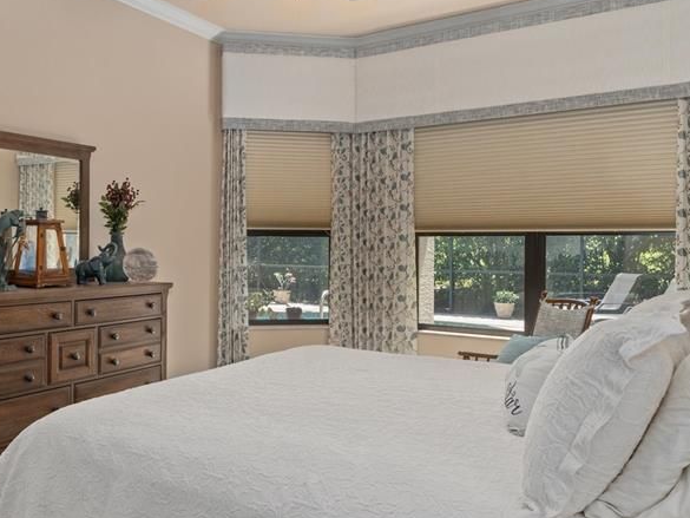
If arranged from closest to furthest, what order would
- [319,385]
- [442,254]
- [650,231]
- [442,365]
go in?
[319,385] → [442,365] → [650,231] → [442,254]

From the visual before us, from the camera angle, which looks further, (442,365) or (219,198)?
(219,198)

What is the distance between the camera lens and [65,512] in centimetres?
165

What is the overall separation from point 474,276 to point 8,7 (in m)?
3.64

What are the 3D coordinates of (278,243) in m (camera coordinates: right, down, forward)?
(-0.56, -0.13, 5.20)

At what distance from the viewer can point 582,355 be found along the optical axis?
146cm

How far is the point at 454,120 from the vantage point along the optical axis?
4.82 metres

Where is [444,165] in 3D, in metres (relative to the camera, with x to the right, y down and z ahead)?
(0.71, -0.70, 4.95)

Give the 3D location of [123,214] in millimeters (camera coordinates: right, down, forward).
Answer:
(-1388, -282, 3821)

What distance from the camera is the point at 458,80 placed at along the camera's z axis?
4.79 meters

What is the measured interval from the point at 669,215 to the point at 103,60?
367 cm

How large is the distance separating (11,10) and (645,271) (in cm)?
420

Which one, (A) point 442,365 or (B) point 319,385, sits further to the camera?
(A) point 442,365

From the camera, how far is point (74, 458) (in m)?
1.70

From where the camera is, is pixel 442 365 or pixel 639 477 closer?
pixel 639 477

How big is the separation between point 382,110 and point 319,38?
751 millimetres

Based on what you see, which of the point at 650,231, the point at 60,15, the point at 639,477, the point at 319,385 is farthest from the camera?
the point at 650,231

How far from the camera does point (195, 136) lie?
4.74 metres

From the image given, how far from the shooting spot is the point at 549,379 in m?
1.56

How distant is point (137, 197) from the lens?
13.9 ft

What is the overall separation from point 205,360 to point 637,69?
138 inches

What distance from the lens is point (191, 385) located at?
231cm

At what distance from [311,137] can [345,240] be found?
0.86 m
